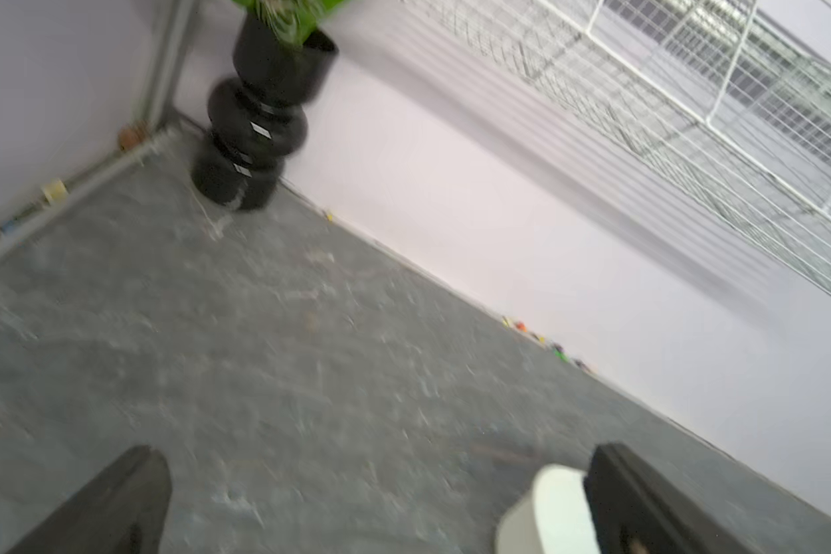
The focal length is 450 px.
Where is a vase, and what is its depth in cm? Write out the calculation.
Location: (255, 133)
Edge pixels: (210, 95), (306, 131)
Span in pixels = sqrt((306 - 210)^2 + (131 - 95)^2) = 103 px
Physical span ≈ 9.7 cm
Distance = focal length * physical span / span in pixels = 450 * 9.7 / 103 = 42.4 cm
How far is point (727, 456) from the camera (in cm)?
64.5
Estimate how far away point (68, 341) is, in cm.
30.1
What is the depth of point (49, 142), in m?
0.404
